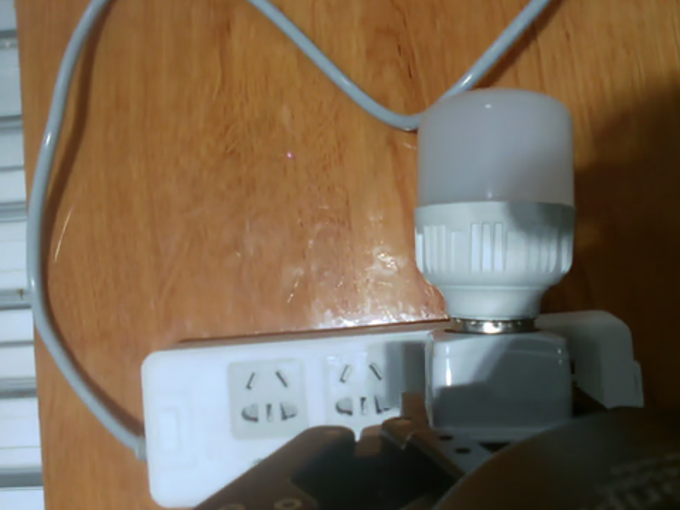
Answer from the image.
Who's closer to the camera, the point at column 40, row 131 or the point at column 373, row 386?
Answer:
point at column 373, row 386
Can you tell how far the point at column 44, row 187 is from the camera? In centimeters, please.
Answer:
32.9
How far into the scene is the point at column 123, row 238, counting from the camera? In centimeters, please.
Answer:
33.0
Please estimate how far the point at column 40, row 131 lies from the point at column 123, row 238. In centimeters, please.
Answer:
7.1
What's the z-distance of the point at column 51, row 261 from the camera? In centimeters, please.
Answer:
33.6
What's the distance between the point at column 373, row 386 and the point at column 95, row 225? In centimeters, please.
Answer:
16.4
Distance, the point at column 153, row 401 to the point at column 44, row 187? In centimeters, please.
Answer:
12.3
